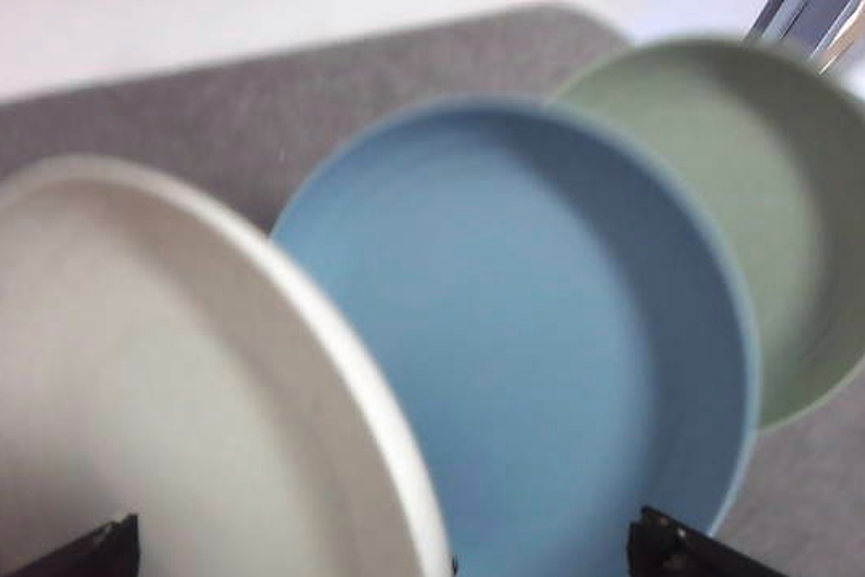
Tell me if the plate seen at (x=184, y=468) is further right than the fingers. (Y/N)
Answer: N
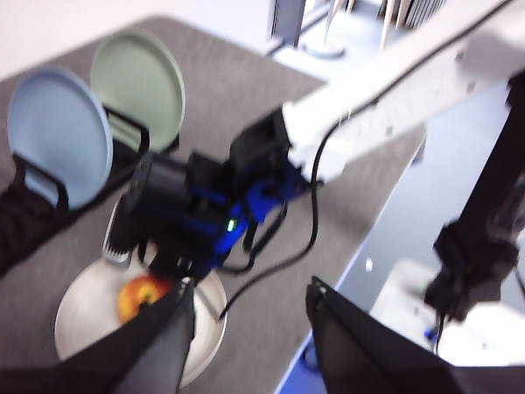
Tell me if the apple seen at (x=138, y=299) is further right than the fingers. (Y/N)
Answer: N
